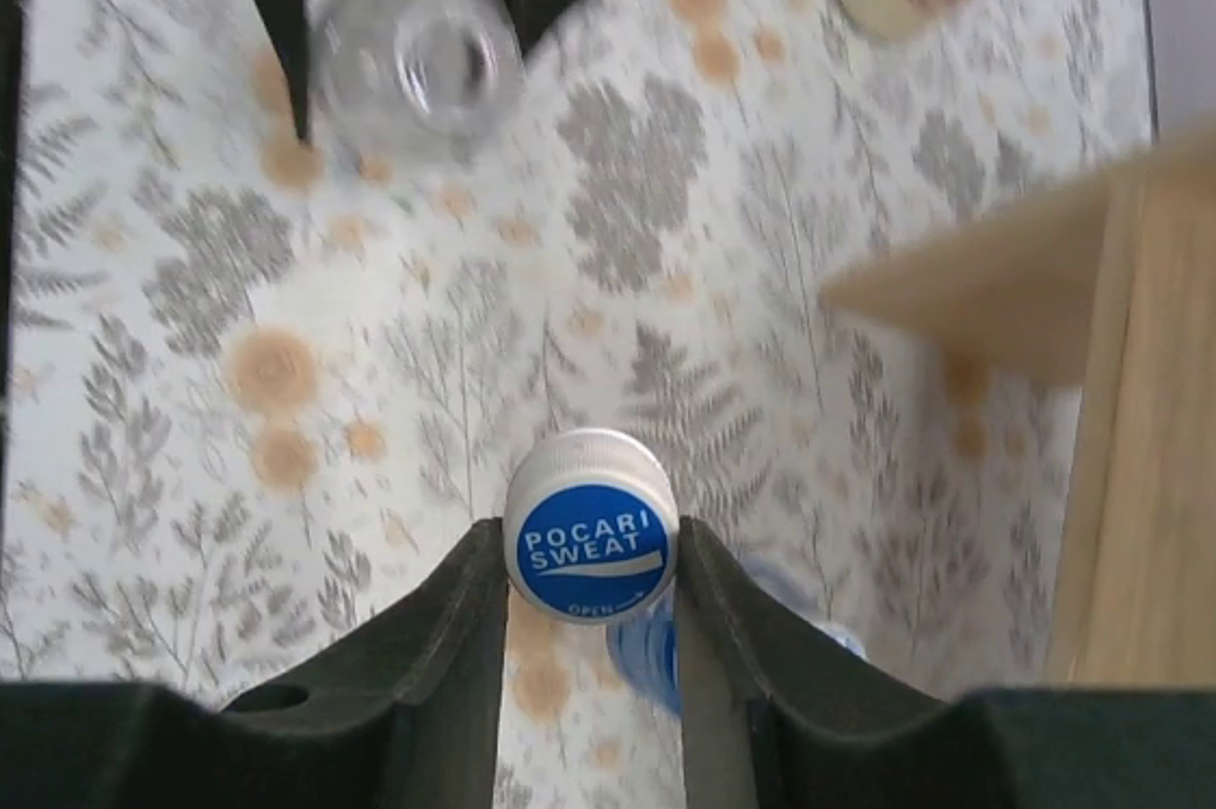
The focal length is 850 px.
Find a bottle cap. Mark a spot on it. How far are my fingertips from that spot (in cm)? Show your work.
Where the fingertips would meet: pixel (594, 541), depth ≈ 14.9 cm
Bottle cap: pixel (589, 498), depth ≈ 13.2 cm
Ahead = object depth − fingertip depth = 13.2 − 14.9 = -1.7 cm
Right of the fingertips ≈ -0.1 cm
Down from the fingertips ≈ -0.9 cm
Distance = √(ahead² + right² + down²) = √((-1.7)² + (-0.1)² + (-0.9)²) = 1.9 cm
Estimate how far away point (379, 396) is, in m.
0.42
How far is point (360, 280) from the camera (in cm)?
42.3
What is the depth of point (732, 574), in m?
0.11
